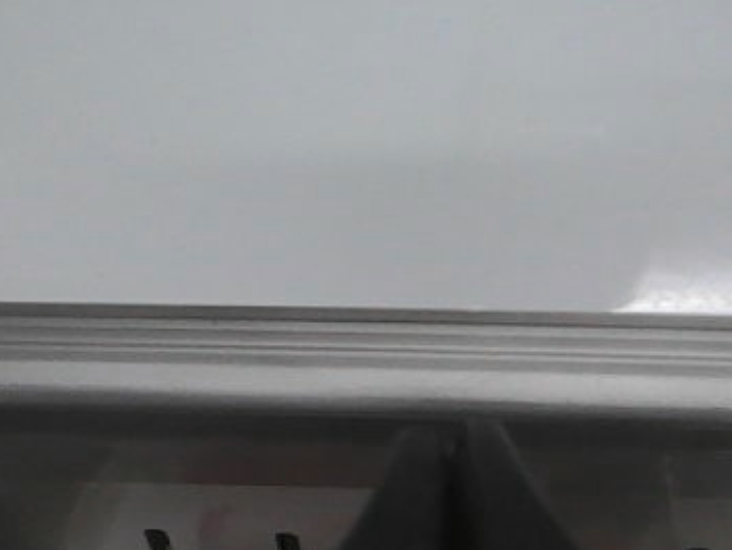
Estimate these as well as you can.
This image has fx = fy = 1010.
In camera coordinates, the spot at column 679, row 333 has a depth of 20 centimetres.
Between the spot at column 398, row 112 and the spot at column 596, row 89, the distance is 4 centimetres.
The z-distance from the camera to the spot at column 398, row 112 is 22 centimetres.
